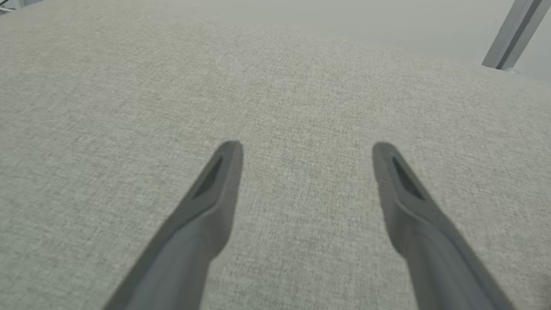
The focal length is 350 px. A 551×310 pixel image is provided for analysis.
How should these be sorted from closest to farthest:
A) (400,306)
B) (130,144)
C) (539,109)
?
(400,306)
(130,144)
(539,109)

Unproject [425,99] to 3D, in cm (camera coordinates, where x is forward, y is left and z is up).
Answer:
(25.8, -11.8, 4.3)

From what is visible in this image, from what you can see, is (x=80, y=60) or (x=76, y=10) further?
(x=76, y=10)

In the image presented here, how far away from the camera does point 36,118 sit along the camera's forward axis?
0.718 ft

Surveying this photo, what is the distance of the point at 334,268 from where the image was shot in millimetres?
155

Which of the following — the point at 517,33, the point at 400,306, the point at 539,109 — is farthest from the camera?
the point at 517,33

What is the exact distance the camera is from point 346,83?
0.872 feet

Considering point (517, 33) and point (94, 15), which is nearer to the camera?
point (94, 15)

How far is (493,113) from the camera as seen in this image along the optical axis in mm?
248

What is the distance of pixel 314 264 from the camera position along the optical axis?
157 mm

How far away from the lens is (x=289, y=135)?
0.215 metres

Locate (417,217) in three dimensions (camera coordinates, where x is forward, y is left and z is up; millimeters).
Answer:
(74, -31, -14)

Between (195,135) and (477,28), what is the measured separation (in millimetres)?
574

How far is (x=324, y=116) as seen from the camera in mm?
231

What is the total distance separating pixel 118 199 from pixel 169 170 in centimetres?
2.7

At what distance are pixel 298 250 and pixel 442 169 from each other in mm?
103

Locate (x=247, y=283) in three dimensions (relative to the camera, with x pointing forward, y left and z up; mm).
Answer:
(151, 11, -54)

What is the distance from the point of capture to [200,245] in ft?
0.256

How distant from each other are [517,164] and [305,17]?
0.522 meters

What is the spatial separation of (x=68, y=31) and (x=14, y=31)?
0.046 metres

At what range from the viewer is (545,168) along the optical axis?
0.205 metres

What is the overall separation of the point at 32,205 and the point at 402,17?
1.964 ft

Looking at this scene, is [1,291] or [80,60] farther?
[80,60]
